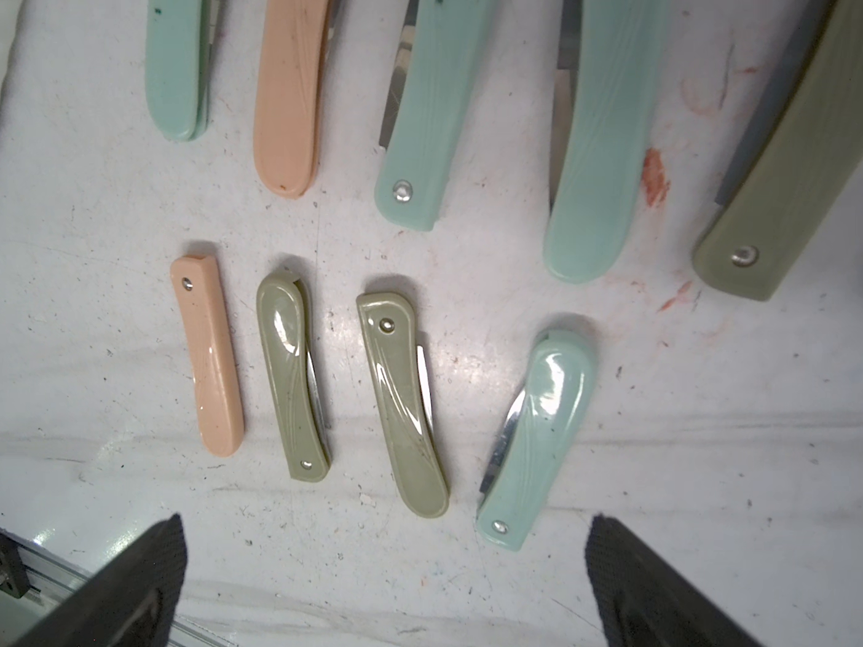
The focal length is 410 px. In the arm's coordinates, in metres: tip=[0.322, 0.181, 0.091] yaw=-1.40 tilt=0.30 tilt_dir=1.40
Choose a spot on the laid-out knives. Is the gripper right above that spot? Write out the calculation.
Laid-out knives: pixel (410, 399)
Going straight down, the gripper lands at: (441, 373)
Offset right in the image ≈ -0.010 m
Offset up in the image ≈ -0.007 m
Image right, in the arm's axes = (cos(yaw), sin(yaw)) = (cos(-1.40), sin(-1.40)) = (0.170, -0.985)
Image up, in the arm's axes = (-sin(yaw), cos(yaw)) = (0.985, 0.170)
Move = offset right · image right + offset up · image up = -0.010 · (0.170, -0.985) + (-0.007) · (0.985, 0.170) = (-0.009, 0.009) m
New position = tip + move = (0.322, 0.181) + (-0.009, 0.009) = (0.313, 0.190) m
Length of the move = √((-0.009)² + 0.009²) = 0.013 m
Lined up (within 0.02 m)? 0.013 < 0.02, so yes
